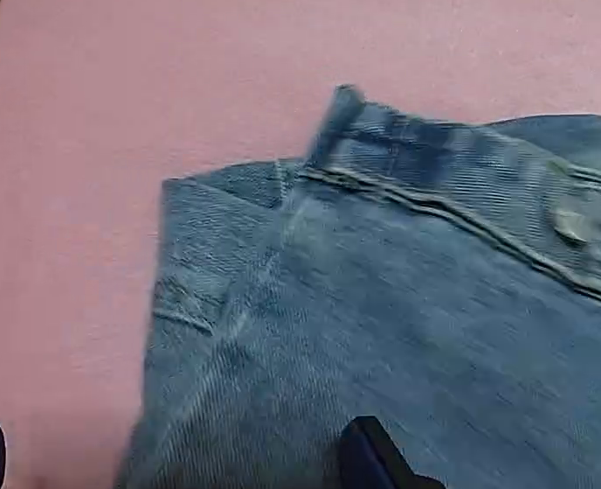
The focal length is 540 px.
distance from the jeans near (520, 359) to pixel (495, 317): 1.4 centimetres
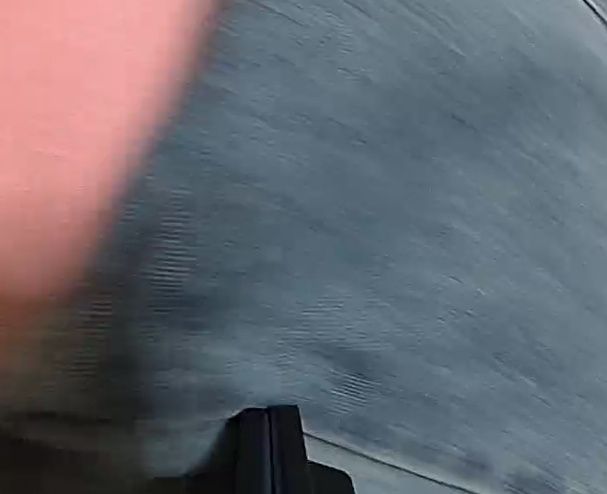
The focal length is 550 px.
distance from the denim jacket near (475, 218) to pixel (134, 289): 8.8 centimetres
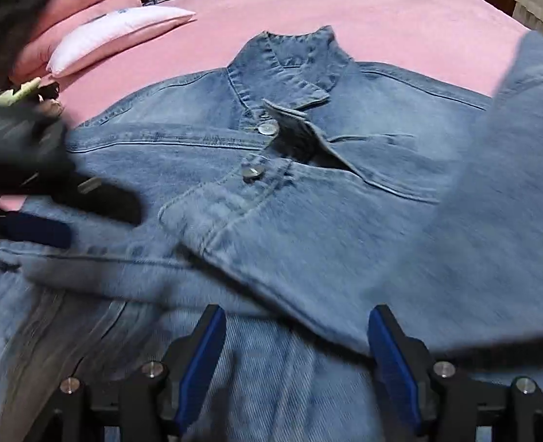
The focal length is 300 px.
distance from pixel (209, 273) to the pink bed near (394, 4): 73.0 centimetres
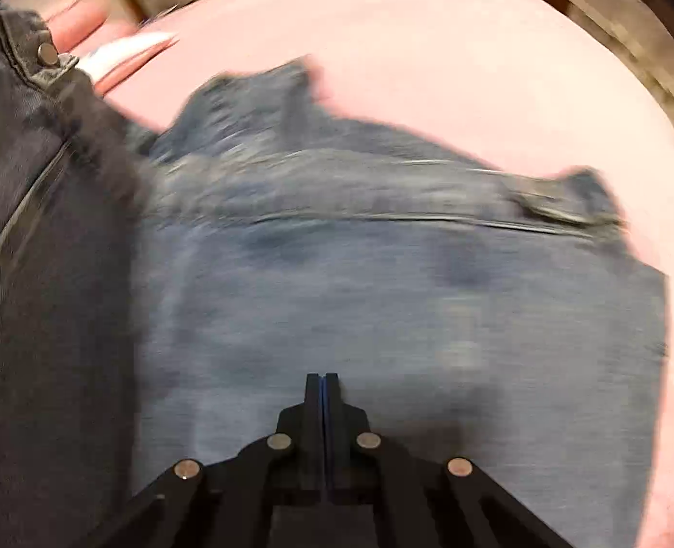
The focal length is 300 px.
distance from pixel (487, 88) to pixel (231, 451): 33.5 centimetres
